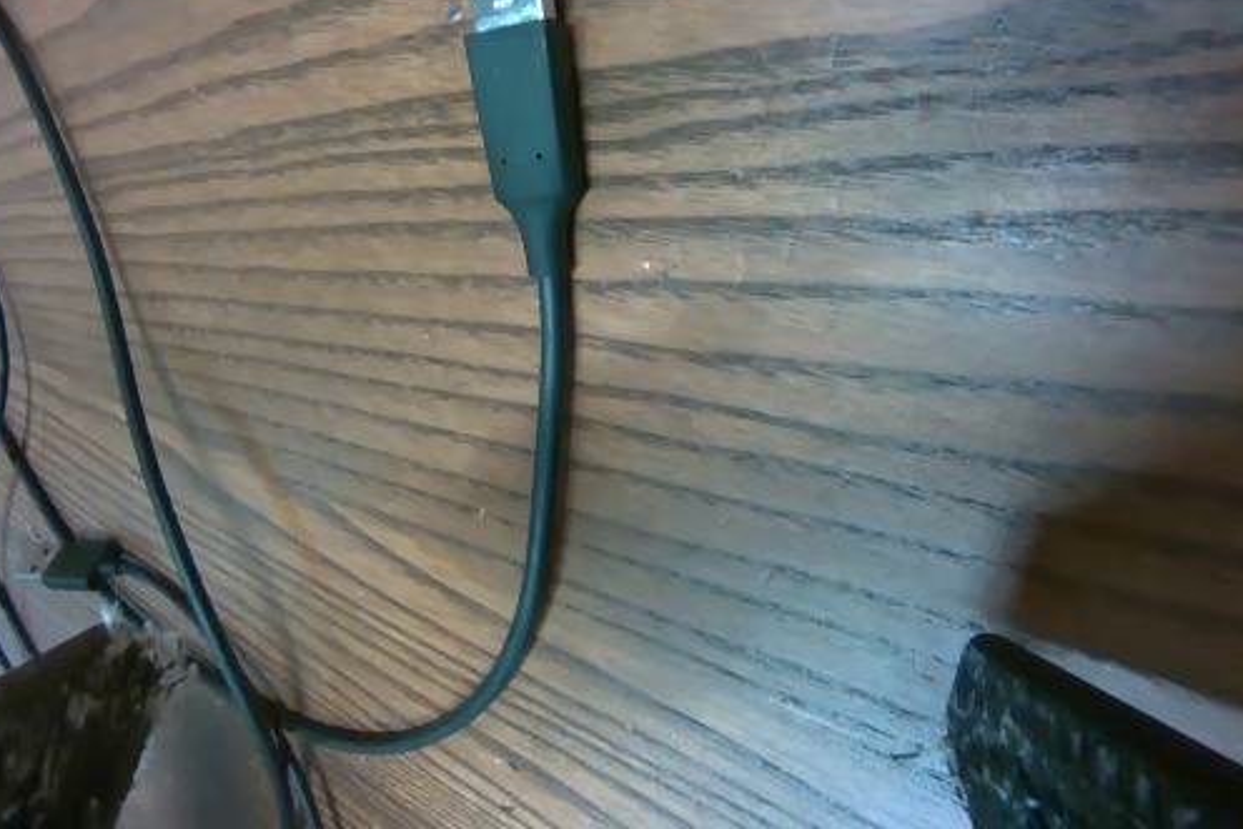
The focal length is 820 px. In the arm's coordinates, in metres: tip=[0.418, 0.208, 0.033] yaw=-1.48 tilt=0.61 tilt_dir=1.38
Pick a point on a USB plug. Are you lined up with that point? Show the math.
USB plug: at (522, 43)
Going straight down, the gripper lands at: (703, 543)
Error right in the picture ≈ -0.029 m
Error up in the picture ≈ 0.073 m
Picture right, in the arm's axes = (cos(yaw), sin(yaw)) = (cos(-1.48), sin(-1.48)) = (0.091, -0.996)
Picture up, in the arm's axes = (-sin(yaw), cos(yaw)) = (0.996, 0.091)
Move = error right × picture right + error up × picture up = -0.029 × (0.091, -0.996) + 0.073 × (0.996, 0.091) = (0.070, 0.036) m
Goal = tip + move = (0.418, 0.208) + (0.070, 0.036) = (0.488, 0.244) m
Length of the move = √(0.070² + 0.036²) = 0.079 m
Lined up (within 0.02 m)? 0.079 ≥ 0.02, so no
